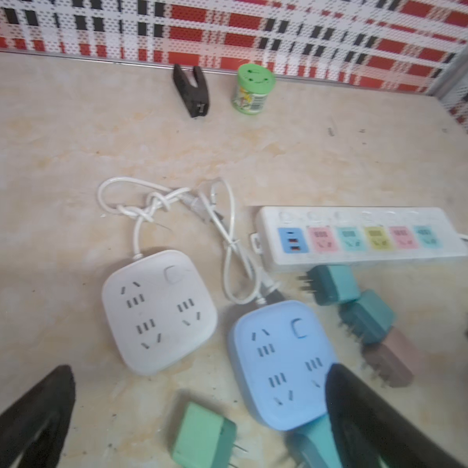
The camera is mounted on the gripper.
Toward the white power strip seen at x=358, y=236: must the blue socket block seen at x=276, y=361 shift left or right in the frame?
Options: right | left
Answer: right
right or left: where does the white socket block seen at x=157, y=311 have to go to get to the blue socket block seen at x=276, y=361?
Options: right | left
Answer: right
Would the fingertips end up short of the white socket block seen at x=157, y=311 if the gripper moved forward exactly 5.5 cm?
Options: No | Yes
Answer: Yes
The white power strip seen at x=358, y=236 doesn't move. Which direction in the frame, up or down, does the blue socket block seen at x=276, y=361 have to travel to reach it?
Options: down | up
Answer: up
